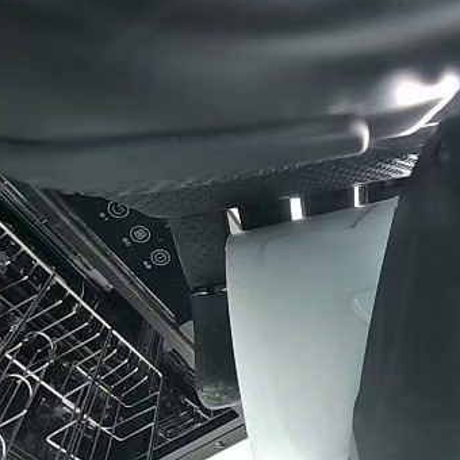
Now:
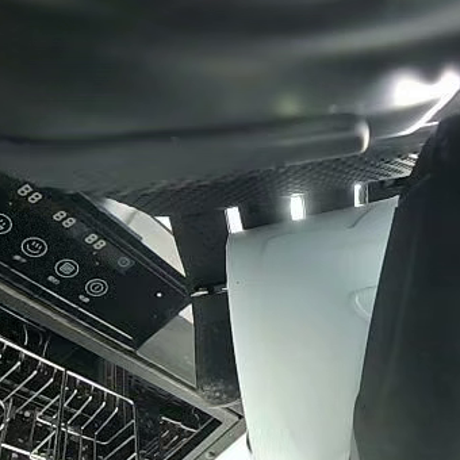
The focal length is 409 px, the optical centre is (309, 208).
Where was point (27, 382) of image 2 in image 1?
[77, 331]
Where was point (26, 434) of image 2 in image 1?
[62, 380]
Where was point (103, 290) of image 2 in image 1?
[165, 260]
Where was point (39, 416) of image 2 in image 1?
[79, 364]
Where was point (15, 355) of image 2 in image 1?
[73, 304]
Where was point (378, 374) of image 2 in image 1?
on the gripper
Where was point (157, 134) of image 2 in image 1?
on the gripper
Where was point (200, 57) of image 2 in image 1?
on the gripper
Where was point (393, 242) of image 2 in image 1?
on the gripper
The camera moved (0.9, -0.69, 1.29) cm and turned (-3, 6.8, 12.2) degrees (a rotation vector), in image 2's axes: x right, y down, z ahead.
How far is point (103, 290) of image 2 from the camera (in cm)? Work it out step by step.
In image 1: (165, 260)
Lens distortion: small
Without the rotation = (165, 260) rotated by (3, -6.8, -12.2) degrees = (122, 276)
Disparity in x = 122 - 103 = 19 px
Pixels from centre = 122 - 309 = -187 px
Depth = (focal length · move right - pixels from centre · move ahead) / disparity = (409 · 0.9 - (-187) · 1.29) / 19 = (368.1 - (-241.23)) / 19 = 609.33 / 19 = 32.1 cm
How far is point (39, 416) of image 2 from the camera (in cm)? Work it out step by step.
In image 1: (79, 364)
Lens distortion: small
Without the rotation = (79, 364) rotated by (3, -6.8, -12.2) degrees = (56, 402)
Disparity in x = 56 - 39 = 17 px
Pixels from centre = 56 - 309 = -253 px
Depth = (focal length · move right - pixels from centre · move ahead) / disparity = (409 · 0.9 - (-253) · 1.29) / 17 = (368.1 - (-326.37)) / 17 = 694.47 / 17 = 40.9 cm
